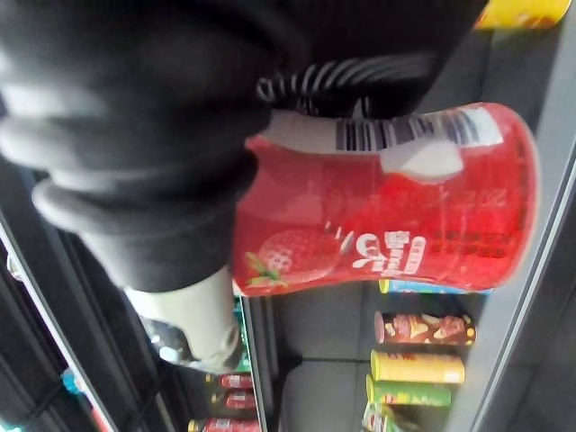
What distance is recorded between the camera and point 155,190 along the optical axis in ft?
0.171

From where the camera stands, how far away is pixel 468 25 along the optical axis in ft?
0.184

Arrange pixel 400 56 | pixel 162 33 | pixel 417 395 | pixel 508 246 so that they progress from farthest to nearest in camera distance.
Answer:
pixel 417 395 > pixel 508 246 > pixel 400 56 > pixel 162 33

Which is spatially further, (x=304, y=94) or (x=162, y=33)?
(x=304, y=94)

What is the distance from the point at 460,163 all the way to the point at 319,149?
39 mm

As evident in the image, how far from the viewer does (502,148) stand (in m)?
0.076

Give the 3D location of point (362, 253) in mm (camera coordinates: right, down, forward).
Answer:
(27, 9, 90)

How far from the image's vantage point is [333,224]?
8.4 centimetres

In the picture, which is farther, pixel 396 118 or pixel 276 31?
pixel 396 118

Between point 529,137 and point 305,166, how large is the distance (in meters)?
0.062

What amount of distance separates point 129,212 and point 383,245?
73 millimetres

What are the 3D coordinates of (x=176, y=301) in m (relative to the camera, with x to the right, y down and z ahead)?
(-0.026, 0.019, 0.070)

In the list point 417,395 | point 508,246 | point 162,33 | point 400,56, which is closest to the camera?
point 162,33

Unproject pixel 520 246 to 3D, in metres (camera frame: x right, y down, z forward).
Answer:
(0.076, 0.006, 0.086)

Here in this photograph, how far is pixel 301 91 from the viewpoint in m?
0.081

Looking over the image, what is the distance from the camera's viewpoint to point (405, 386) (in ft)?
2.282

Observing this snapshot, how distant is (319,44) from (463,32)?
3.1cm

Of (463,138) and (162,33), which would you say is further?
(463,138)

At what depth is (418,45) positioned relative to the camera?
61 mm

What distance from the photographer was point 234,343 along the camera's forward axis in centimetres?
8.7

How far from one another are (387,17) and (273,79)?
0.027 meters

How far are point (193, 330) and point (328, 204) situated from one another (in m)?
0.052

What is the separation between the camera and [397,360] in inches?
26.66
